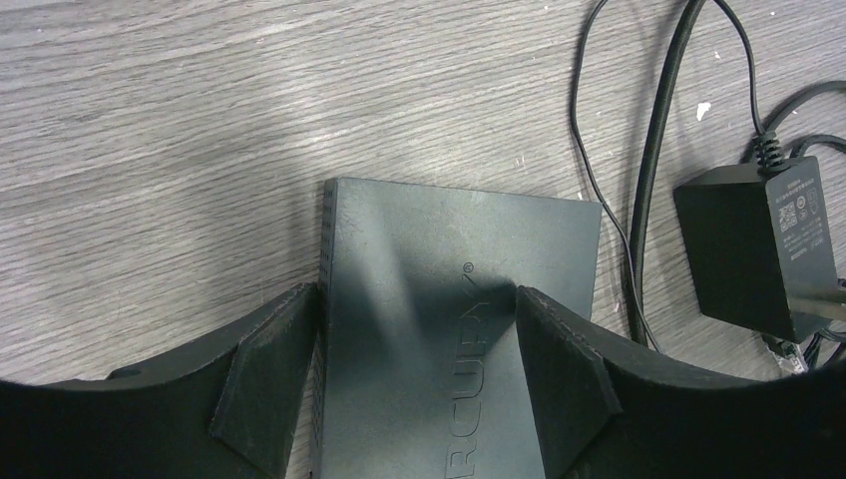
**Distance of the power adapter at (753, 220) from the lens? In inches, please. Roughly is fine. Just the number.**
7

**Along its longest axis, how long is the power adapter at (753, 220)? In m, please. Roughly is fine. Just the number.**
0.08

